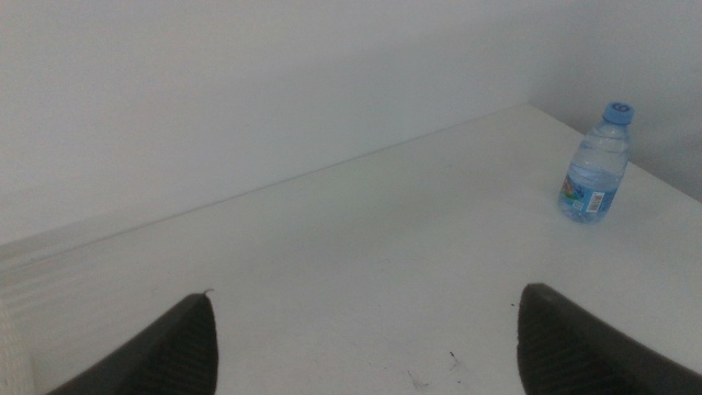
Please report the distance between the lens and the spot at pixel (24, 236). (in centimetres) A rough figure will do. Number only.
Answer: 59
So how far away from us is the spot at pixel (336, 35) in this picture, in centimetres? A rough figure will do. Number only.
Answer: 64
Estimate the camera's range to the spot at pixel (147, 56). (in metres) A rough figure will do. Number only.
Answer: 0.54
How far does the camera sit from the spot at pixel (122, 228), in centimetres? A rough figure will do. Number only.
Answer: 65
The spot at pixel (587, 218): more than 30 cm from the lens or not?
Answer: Yes.
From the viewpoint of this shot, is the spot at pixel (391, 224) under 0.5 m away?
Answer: No.
